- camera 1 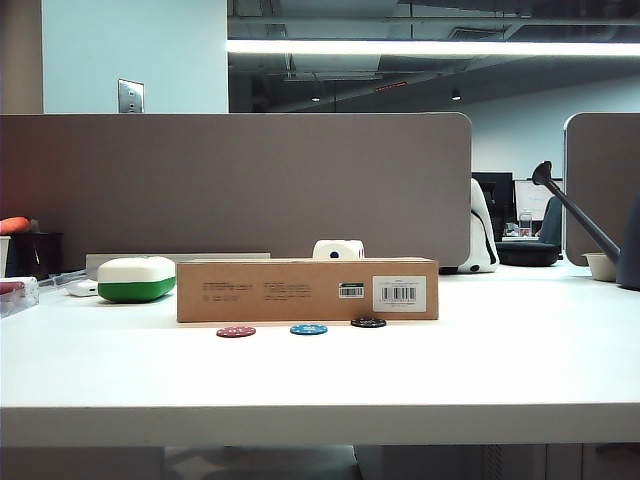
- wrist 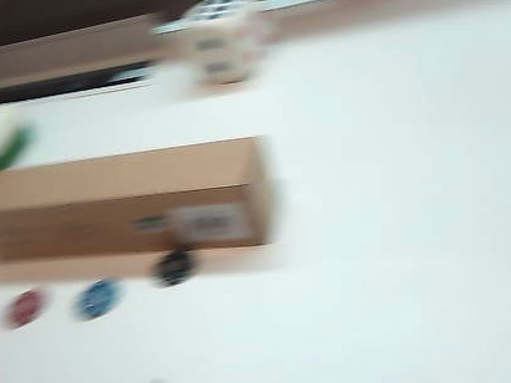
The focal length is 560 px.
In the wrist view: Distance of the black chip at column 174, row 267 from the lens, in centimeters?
Roughly 48.3 centimeters.
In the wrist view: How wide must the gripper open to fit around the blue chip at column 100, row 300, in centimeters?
About 4.3 centimeters.
